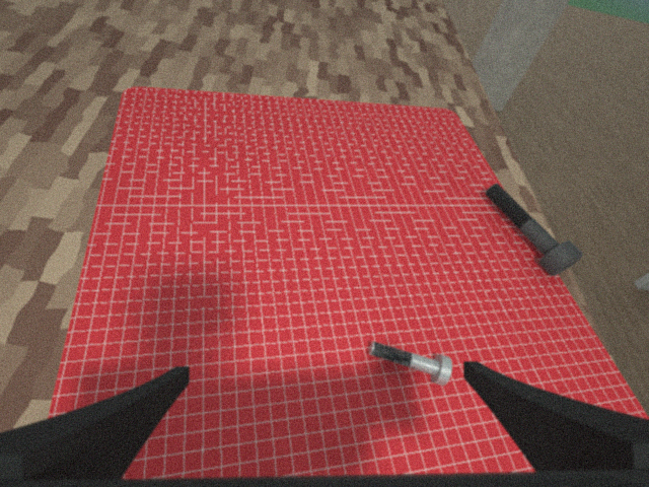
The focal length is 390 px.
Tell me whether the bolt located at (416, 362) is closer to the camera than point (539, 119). yep
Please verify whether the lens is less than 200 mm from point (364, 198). nope
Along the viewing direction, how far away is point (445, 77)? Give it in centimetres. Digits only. 54
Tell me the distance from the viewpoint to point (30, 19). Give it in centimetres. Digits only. 43
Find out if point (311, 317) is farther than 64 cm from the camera nope
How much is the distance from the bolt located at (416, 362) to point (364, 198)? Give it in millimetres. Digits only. 160
